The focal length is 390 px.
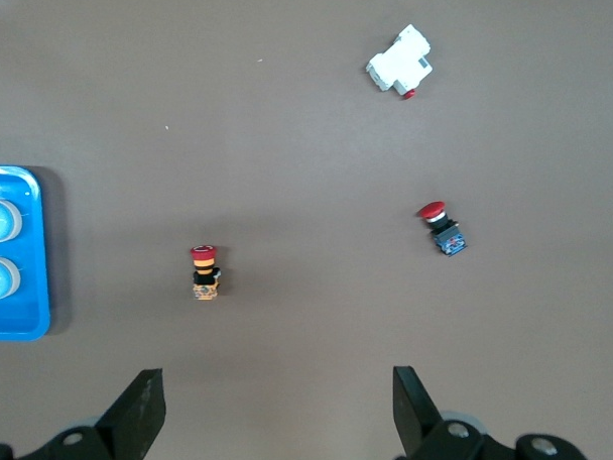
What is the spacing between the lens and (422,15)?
0.552m

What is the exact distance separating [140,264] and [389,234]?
1.271 feet

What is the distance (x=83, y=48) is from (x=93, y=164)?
0.164 meters

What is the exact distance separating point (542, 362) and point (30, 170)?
2.817ft

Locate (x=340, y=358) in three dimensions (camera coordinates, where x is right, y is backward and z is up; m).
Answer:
(0.054, -0.629, -0.208)

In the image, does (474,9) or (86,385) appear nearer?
(474,9)

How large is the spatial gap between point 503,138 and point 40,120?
68.5 centimetres

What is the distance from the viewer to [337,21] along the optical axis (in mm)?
552

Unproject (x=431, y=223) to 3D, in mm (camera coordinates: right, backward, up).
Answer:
(186, -585, 10)

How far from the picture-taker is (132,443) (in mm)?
121

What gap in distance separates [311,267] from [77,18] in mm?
492

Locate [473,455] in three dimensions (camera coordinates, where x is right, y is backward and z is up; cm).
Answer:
(4.1, -9.5, -5.5)

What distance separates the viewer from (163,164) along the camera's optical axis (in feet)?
1.899

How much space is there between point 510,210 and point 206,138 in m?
0.472

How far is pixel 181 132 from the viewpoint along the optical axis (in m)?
0.572

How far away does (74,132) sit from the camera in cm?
57.0

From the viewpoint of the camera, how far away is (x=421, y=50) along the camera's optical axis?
1.735ft

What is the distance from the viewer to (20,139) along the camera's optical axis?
22.48 inches

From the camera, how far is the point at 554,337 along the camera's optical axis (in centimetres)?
62.7

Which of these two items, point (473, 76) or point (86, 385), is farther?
point (86, 385)

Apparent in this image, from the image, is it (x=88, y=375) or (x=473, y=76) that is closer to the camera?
(x=473, y=76)
